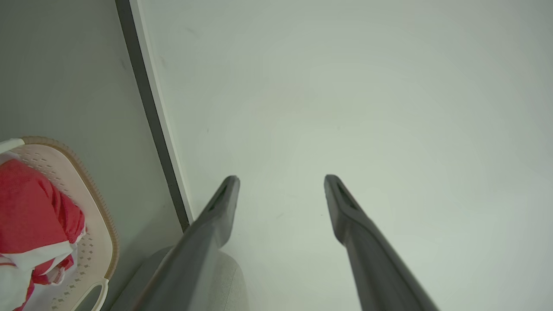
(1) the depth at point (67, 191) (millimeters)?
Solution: 349
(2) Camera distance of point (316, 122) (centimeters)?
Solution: 63.7
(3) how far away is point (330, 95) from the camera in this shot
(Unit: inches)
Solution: 23.4
